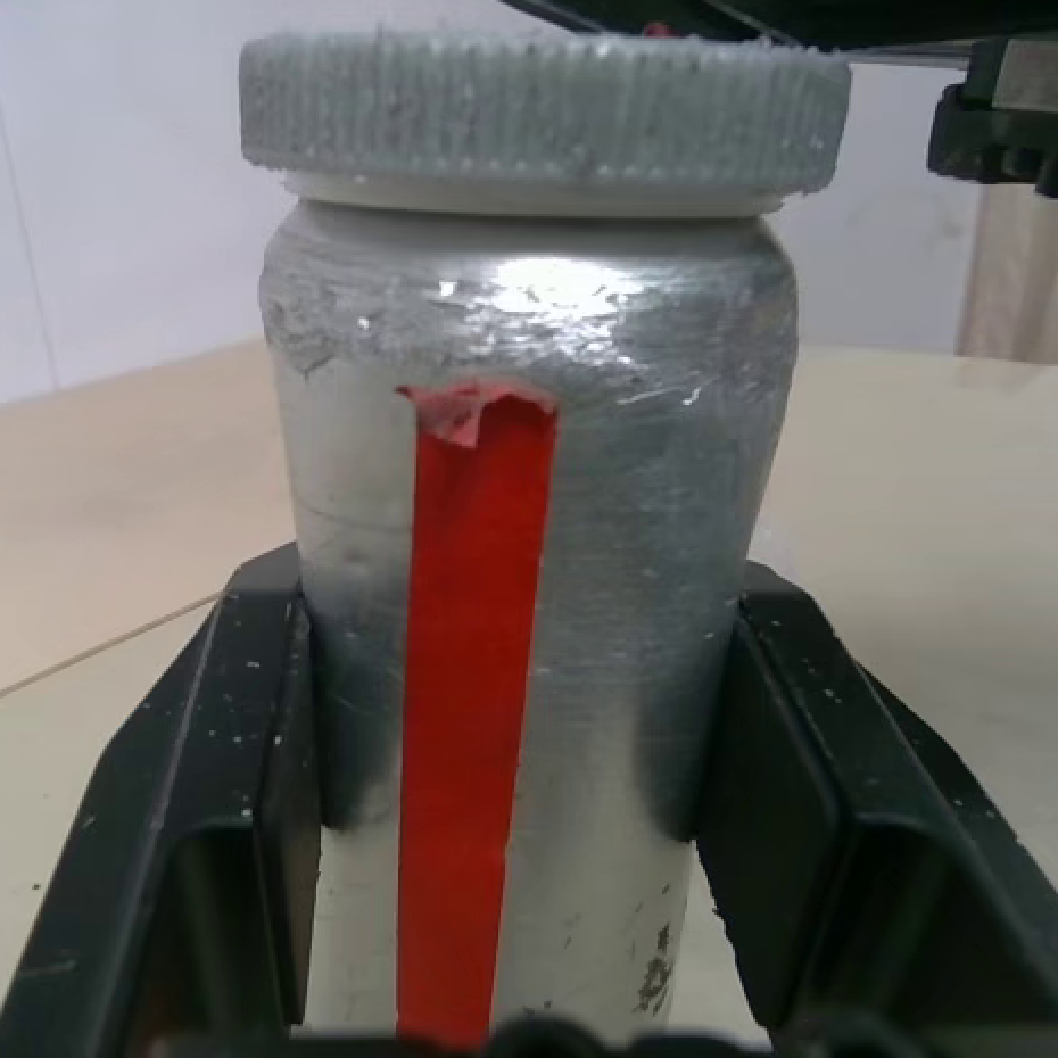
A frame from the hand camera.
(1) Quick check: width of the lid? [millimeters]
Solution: About 11 millimeters
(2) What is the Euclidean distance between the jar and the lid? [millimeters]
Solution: About 34 millimeters
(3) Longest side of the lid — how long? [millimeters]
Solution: About 42 millimeters
